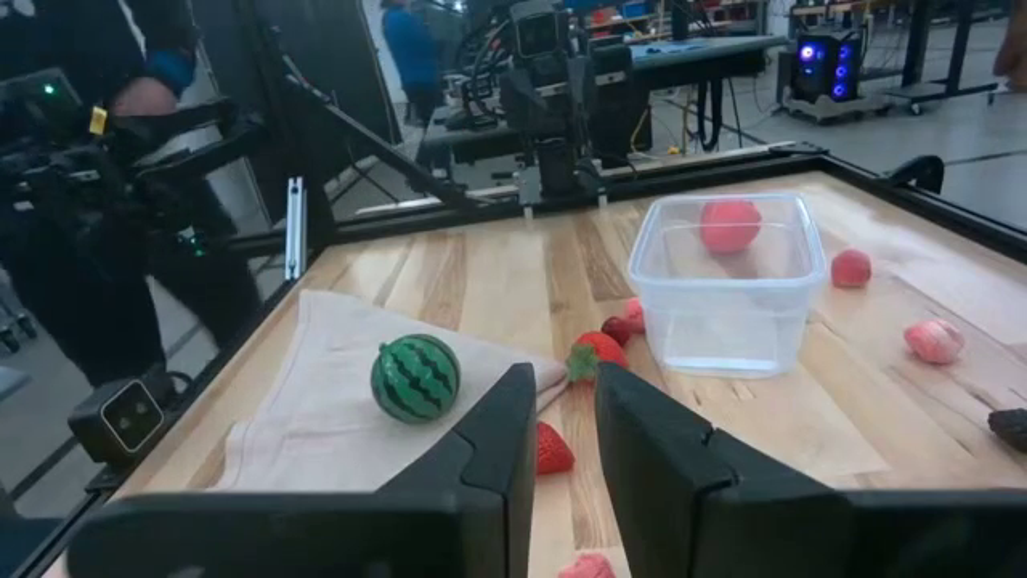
Which way would a fan aimed from the red berry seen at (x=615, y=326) at the green striped ball push the air, right or left as seen by the camera? Return JSON.
=> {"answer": "left"}
In a pixel editor, which arrow, right or left, would you hold to drag a marker placed on the red berry over to the green striped ball? Return JSON.
=> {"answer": "left"}
A horizontal line sweeps down the photo from the top edge. Which of the small strawberry seen at (x=554, y=451) or the red berry does it touch first? Return JSON.
=> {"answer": "the red berry"}
